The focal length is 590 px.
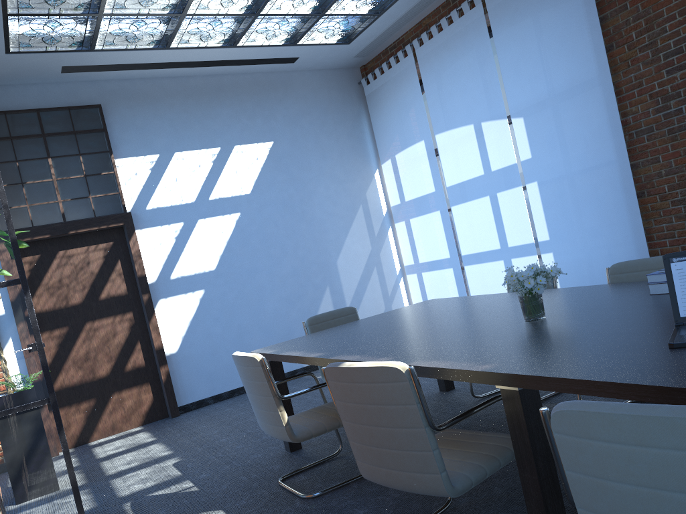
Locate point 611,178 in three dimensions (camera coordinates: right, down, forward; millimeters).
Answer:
(2445, -931, 5395)

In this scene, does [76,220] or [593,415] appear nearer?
[593,415]

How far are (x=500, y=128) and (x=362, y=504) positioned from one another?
4.55 metres

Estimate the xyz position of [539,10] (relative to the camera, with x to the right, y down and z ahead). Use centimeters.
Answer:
(188, -259, 567)

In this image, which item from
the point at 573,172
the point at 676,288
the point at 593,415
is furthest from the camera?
the point at 573,172

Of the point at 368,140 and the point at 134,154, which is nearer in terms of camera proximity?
the point at 134,154

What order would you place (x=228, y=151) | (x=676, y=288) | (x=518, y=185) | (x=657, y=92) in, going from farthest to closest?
(x=228, y=151) → (x=518, y=185) → (x=657, y=92) → (x=676, y=288)

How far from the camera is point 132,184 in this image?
22.8ft

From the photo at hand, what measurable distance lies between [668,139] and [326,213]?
14.2ft

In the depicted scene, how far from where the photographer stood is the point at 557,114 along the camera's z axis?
5757 mm

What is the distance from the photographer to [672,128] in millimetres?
4904

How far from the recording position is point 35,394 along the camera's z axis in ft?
13.2

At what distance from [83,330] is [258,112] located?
348 centimetres

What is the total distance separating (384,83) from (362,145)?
35.9 inches

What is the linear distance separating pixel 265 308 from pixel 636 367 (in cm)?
607

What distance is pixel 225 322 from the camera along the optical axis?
7.34m

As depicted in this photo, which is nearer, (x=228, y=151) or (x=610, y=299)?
(x=610, y=299)

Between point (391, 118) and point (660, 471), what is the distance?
7.35m

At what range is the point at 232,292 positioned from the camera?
292 inches

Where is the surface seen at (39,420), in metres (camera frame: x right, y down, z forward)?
(-2.05, 0.95, 4.01)

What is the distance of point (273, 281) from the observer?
769 cm

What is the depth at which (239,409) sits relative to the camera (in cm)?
649

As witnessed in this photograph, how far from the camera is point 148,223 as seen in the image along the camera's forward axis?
700 centimetres
